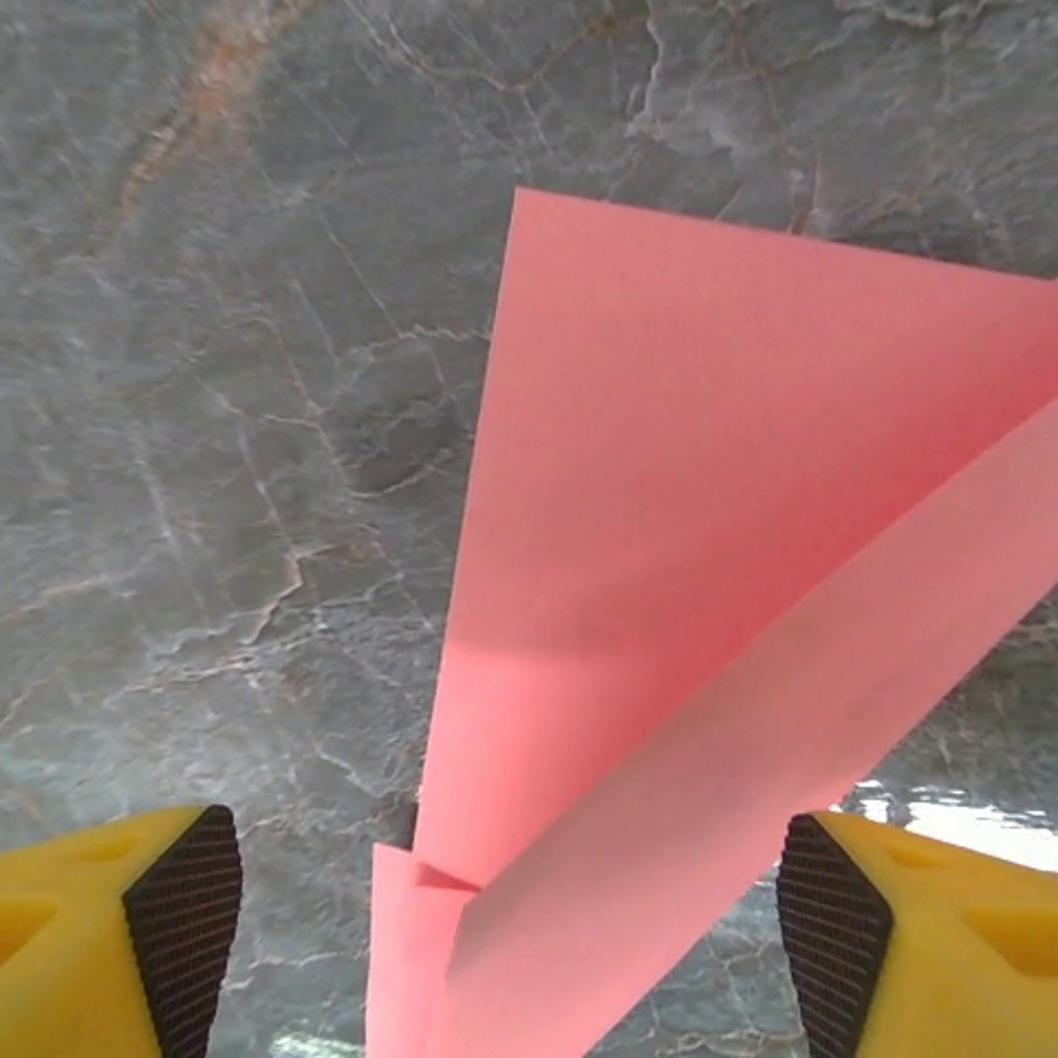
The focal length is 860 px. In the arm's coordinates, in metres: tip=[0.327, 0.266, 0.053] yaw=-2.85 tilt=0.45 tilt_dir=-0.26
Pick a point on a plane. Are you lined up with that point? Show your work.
Plane: pixel (675, 549)
Going straight down, the gripper lands at: (594, 727)
Error right in the image ≈ 0.010 m
Error up in the image ≈ 0.026 m
Image right, in the arm's axes = (cos(yaw), sin(yaw)) = (cos(-2.85), sin(-2.85)) = (-0.958, -0.287)
Image up, in the arm's axes = (-sin(yaw), cos(yaw)) = (0.287, -0.958)
Move = error right × image right + error up × image up = 0.010 × (-0.958, -0.287) + 0.026 × (0.287, -0.958) = (-0.002, -0.028) m
Target = tip + move = (0.327, 0.266) + (-0.002, -0.028) = (0.325, 0.238) m
Length of the move = √((-0.002)² + (-0.028)²) = 0.028 m
Lined up (within 0.02 m)? 0.028 ≥ 0.02, so no
